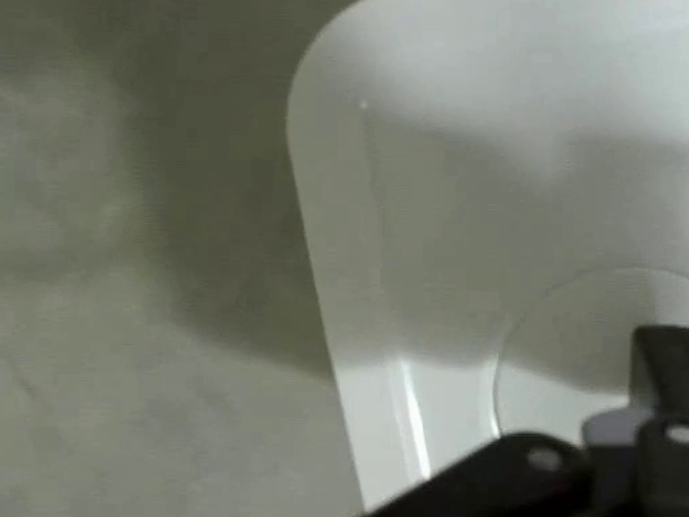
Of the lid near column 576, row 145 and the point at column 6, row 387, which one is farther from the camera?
The point at column 6, row 387
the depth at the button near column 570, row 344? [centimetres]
18.0 cm
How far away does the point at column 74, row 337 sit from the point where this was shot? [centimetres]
36.9 cm
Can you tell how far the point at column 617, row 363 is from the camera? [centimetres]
18.0 cm
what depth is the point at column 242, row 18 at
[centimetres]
33.7 cm
